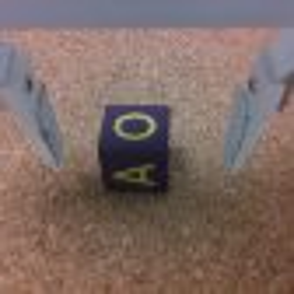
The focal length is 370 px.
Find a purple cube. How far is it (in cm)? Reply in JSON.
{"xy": [138, 148], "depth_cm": 16.0}
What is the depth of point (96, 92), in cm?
24.5
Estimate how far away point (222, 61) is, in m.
0.266
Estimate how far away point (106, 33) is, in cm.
29.6
